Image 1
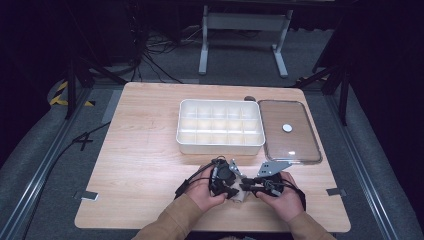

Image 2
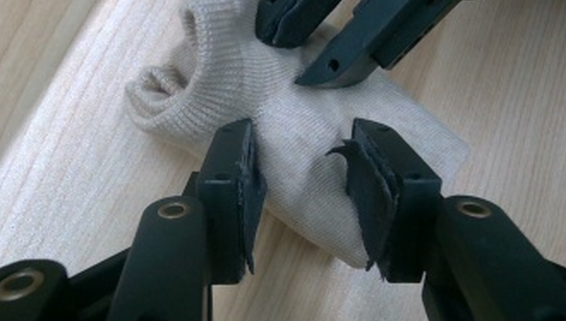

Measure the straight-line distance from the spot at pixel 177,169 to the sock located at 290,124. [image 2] 4.8cm
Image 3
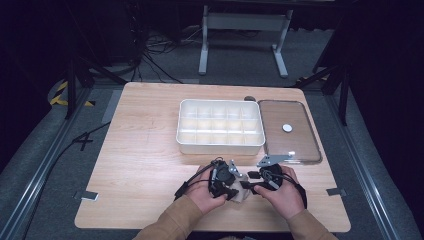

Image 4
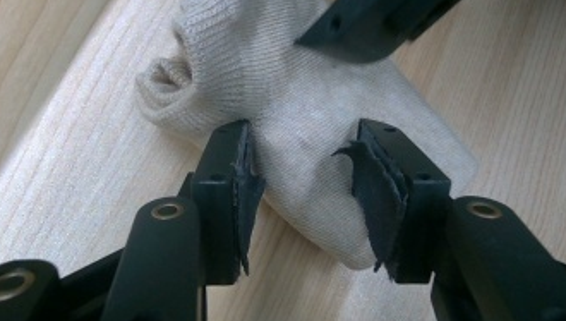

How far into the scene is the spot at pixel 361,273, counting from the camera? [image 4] 12.1cm
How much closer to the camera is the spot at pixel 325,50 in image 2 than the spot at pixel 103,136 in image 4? 2.7cm
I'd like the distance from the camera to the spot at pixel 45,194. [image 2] 11.4cm
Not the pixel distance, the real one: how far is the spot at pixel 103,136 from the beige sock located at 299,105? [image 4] 7.1cm
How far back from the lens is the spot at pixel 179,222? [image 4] 6.4cm
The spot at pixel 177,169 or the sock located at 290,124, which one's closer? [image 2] The sock located at 290,124
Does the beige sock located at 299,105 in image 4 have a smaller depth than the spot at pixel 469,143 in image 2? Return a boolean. True
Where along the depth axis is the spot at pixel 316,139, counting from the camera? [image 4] 9.2cm
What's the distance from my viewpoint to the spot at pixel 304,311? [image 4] 11.7cm
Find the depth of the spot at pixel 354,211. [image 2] 9.1cm
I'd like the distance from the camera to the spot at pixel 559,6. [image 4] 15.3cm
